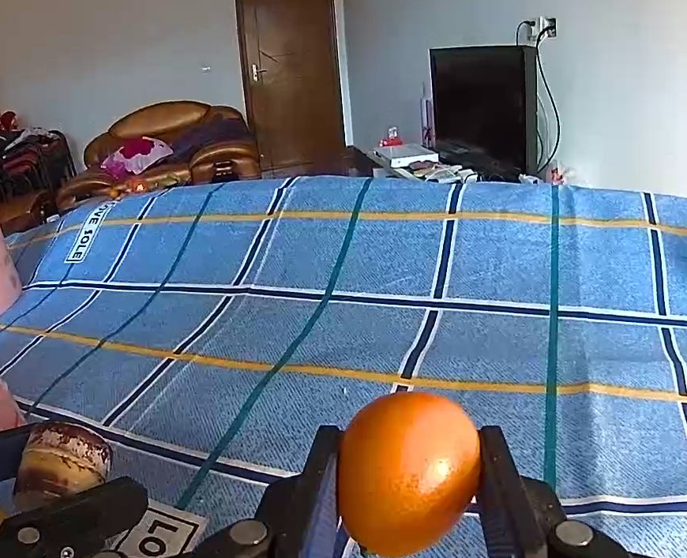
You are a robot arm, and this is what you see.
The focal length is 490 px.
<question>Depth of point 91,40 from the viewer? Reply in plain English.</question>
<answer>Somewhere near 3.44 meters.</answer>
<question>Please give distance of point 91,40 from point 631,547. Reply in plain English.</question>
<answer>Just about 4.59 meters.</answer>
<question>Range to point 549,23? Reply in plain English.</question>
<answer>Looks like 1.38 meters.</answer>
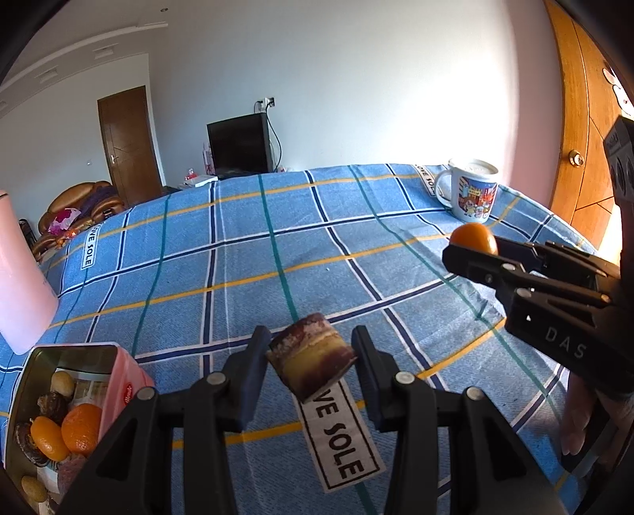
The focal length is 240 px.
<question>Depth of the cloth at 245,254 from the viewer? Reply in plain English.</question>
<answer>Somewhere near 0.28 meters.</answer>
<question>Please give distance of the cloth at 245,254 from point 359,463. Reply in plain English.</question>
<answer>Just about 0.25 meters.</answer>
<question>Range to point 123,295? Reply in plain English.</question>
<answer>Looks like 0.23 meters.</answer>
